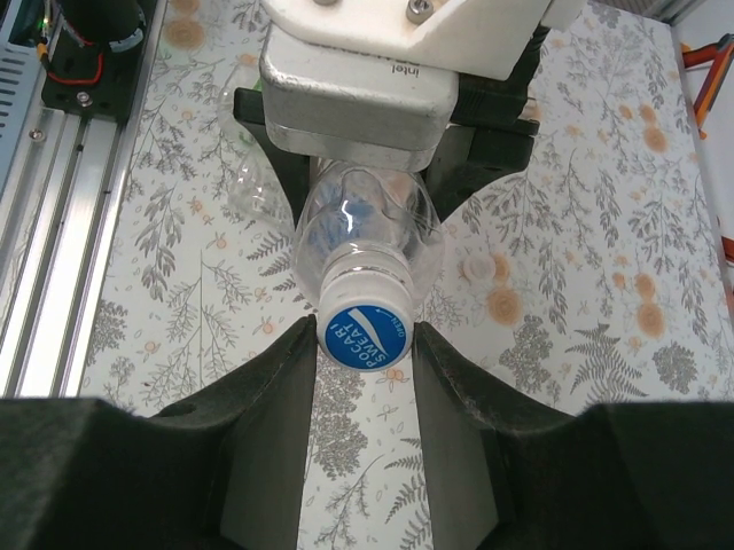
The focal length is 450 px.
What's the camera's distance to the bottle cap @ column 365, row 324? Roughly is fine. ~0.13 m.
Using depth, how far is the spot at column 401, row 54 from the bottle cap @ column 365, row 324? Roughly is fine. ~0.07 m.
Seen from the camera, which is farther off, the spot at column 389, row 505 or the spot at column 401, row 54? The spot at column 389, row 505.
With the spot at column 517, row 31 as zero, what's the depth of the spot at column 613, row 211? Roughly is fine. ~0.47 m.
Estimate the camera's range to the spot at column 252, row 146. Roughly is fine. ~0.45 m.
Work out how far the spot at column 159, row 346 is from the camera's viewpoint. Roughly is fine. ~0.37 m.
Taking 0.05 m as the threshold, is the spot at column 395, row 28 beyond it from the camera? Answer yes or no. Yes.
